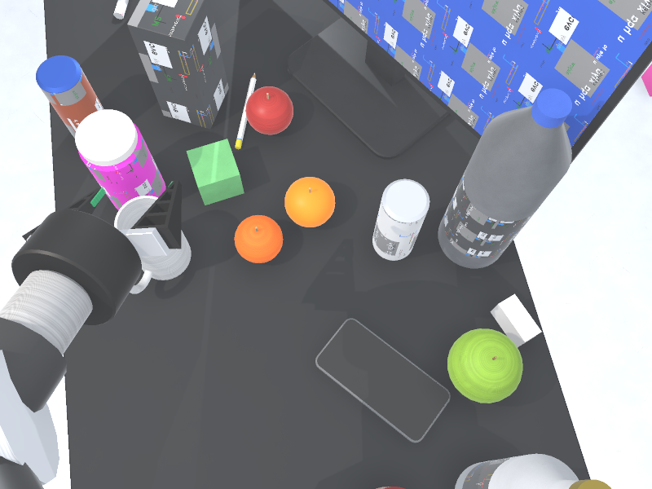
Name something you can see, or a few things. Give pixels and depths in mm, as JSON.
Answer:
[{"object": "block", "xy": [215, 172], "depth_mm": 809}, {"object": "jar", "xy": [118, 156], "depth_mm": 705}]

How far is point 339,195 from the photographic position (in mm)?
860

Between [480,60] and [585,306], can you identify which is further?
[585,306]

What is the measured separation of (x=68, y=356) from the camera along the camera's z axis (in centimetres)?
77.8

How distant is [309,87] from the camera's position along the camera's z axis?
0.907 meters

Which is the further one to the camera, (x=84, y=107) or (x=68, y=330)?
(x=84, y=107)

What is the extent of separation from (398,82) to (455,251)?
26.8cm

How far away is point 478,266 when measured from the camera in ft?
2.694

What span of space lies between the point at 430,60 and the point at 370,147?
0.149 meters

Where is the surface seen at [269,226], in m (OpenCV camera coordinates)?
(-0.069, -0.021, 0.786)

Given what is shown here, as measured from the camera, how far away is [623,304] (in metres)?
1.558

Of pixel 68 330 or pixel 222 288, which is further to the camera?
pixel 222 288

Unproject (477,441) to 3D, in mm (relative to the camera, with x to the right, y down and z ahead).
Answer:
(176, 229, 751)

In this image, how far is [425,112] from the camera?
35.29 inches

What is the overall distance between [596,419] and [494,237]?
3.085ft

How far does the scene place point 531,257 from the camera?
1597mm

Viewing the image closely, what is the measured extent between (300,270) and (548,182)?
13.24 inches

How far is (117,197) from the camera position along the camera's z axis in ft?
2.576
